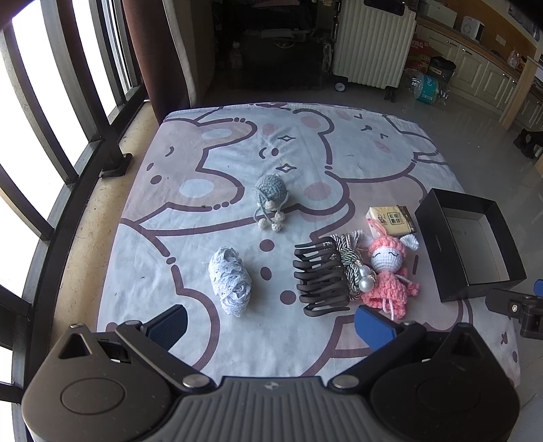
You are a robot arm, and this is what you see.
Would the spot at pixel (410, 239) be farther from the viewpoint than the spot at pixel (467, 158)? No
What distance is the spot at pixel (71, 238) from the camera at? Estimated at 0.360 m.
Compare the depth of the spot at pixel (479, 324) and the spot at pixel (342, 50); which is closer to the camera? The spot at pixel (479, 324) is closer.
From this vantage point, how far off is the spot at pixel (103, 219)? 0.466 m, roughly.
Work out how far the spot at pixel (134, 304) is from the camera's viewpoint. Approximately 0.325 m.
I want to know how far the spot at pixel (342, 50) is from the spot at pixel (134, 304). 1.216 m
